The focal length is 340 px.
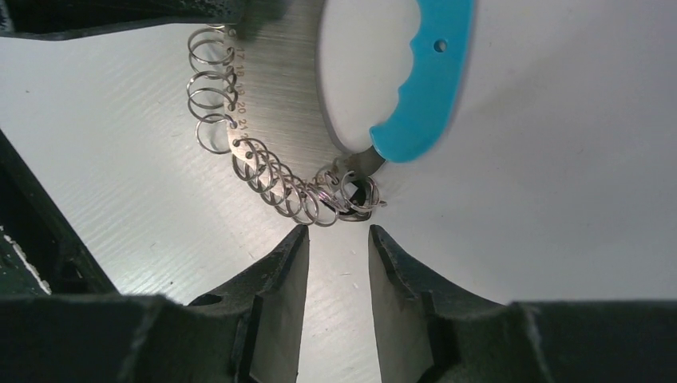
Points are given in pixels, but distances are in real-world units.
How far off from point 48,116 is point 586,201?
0.304 m

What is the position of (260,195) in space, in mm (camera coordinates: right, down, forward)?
(-45, 2, 192)

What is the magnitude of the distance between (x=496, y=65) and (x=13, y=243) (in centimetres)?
30.7

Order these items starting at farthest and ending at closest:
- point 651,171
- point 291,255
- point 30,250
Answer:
point 30,250 → point 651,171 → point 291,255

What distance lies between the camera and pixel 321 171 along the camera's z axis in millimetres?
185

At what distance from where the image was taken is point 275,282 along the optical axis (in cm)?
8.4

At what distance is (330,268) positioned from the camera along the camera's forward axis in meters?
0.192

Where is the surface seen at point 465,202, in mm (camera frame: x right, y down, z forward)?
(64, 5, 177)

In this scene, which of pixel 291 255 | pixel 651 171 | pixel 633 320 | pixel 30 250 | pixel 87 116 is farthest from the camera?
pixel 30 250

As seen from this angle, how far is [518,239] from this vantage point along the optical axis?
175mm

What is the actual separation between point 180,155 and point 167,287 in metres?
0.082

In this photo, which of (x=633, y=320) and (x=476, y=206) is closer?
(x=633, y=320)

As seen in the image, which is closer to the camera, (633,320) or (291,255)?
(633,320)

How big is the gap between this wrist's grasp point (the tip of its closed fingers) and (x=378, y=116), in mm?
66

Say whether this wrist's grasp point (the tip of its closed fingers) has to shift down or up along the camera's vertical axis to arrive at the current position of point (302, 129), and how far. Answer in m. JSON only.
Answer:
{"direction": "up", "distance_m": 0.050}

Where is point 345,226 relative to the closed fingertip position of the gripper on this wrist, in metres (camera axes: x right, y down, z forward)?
(0.004, 0.002, 0.038)

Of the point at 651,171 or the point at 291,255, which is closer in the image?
the point at 291,255

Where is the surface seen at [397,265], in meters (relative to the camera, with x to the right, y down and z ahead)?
(0.016, 0.021, 0.097)

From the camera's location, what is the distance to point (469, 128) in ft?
0.562

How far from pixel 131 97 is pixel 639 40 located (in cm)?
26.0

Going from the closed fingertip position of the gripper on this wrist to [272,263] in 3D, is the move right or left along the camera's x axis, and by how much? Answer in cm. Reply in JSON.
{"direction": "left", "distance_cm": 1.8}

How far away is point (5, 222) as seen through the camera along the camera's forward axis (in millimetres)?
222

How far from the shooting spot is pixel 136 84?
19.3 centimetres

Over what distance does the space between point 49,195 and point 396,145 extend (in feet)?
0.742

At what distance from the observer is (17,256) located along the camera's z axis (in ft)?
0.721

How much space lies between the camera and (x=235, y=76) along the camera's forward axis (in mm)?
185

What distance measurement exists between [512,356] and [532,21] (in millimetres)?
177
